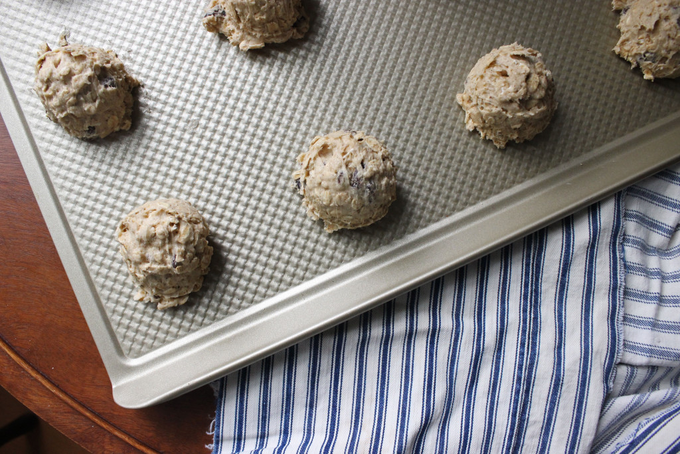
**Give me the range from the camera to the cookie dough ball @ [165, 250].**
approximately 0.311 m

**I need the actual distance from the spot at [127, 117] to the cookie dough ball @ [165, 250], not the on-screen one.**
approximately 0.075 m

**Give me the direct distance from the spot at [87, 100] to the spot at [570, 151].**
approximately 0.247 m

